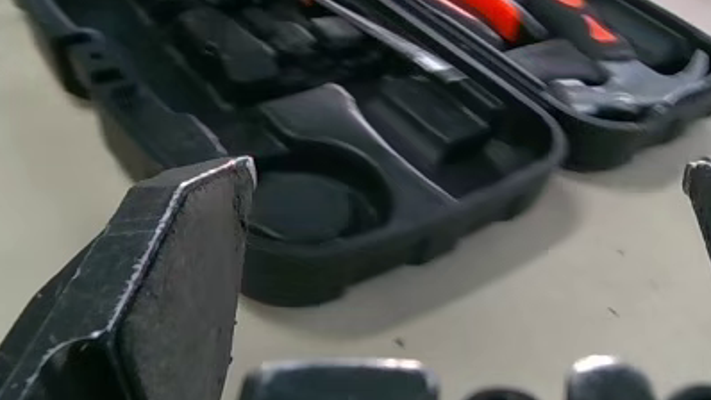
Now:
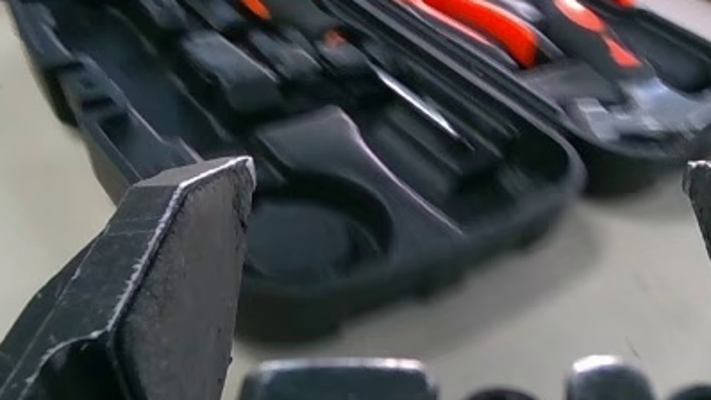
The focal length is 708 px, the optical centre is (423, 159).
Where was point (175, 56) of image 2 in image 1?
[172, 27]
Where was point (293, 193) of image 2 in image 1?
[296, 163]
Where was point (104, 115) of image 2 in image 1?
[114, 87]
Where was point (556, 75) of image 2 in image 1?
[539, 51]
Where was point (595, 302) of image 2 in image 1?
[576, 266]
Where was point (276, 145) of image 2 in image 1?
[276, 116]
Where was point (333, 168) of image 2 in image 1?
[333, 140]
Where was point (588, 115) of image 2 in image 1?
[569, 89]
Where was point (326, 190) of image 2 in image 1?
[327, 160]
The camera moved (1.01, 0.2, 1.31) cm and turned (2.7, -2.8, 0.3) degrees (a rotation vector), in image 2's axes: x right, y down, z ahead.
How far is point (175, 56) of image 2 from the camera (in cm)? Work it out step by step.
Match in image 1: (172, 27)
Lens distortion: small
Corrected for the turn = (172, 27) rotated by (-2.7, 2.8, -0.3) degrees = (211, 64)
Shift in x = 211 - 175 = 36 px
Pixels from centre = 211 - 423 = -212 px
Depth = (focal length · move right - pixels from centre · move ahead) / shift = (708 · 1.01 - (-212) · 1.31) / 36 = (715.08 - (-277.72)) / 36 = 992.8 / 36 = 27.6 cm
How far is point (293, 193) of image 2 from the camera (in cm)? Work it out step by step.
Match in image 1: (296, 163)
Lens distortion: small
Corrected for the turn = (296, 163) rotated by (-2.7, 2.8, -0.3) degrees = (331, 197)
Shift in x = 331 - 293 = 38 px
Pixels from centre = 331 - 423 = -92 px
Depth = (focal length · move right - pixels from centre · move ahead) / shift = (708 · 1.01 - (-92) · 1.31) / 38 = (715.08 - (-120.52)) / 38 = 835.6 / 38 = 22.0 cm
